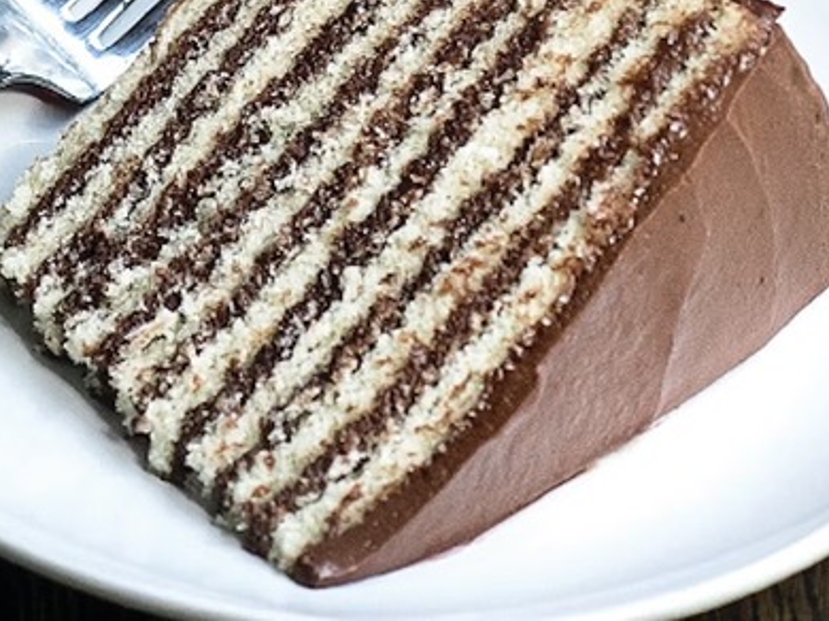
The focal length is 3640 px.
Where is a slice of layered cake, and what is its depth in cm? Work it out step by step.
Position in the image: (426, 196)
Edges: (94, 381), (770, 5)
Apparent span = √((770 − 94)² + (381 − 5)²) = 774 px
True span ≈ 12.5 cm
Depth = focal length × true span ÷ apparent span = 3640 × 12.5 ÷ 774 = 58.8 cm
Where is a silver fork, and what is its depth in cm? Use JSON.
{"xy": [28, 45], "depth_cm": 65.9}
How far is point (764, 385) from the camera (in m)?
0.60
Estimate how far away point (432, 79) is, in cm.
59.9
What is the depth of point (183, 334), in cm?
59.0
